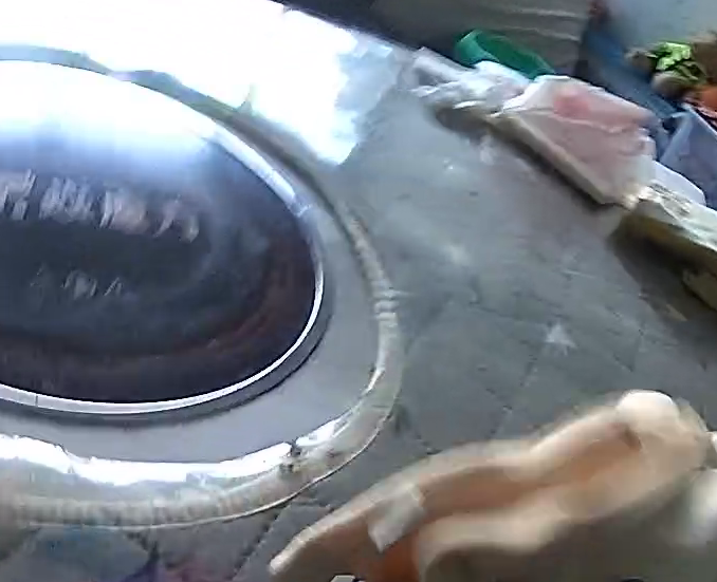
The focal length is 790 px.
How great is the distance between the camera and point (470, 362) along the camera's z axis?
355 mm

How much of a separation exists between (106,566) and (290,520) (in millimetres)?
64

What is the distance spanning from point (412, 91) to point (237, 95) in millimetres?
199

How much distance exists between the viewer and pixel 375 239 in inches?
15.83

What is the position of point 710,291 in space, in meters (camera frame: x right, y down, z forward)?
(0.271, -0.005, 0.567)

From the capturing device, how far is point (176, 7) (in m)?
0.534

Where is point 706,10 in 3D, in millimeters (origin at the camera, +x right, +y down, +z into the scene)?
(995, -877, 2083)

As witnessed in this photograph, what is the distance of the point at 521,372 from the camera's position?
0.369 m

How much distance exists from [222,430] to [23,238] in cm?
11.4

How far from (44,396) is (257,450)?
0.073 metres

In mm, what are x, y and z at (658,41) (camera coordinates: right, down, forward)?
(891, -801, 2229)

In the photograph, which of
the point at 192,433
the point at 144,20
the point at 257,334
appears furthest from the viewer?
the point at 144,20

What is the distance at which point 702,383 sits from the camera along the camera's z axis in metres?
0.457

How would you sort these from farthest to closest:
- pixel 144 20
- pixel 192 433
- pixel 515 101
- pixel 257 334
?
pixel 515 101, pixel 144 20, pixel 257 334, pixel 192 433

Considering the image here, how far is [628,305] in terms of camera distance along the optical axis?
49.3 centimetres

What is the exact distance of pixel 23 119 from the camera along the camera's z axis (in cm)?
34.6

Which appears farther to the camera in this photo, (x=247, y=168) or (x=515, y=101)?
(x=515, y=101)

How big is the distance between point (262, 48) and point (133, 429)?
0.370m

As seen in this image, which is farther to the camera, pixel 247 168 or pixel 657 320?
pixel 657 320

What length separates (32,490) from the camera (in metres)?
0.204

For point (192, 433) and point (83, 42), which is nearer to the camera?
point (192, 433)

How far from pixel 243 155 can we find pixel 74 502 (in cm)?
24.3

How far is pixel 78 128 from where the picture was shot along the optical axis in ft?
1.185
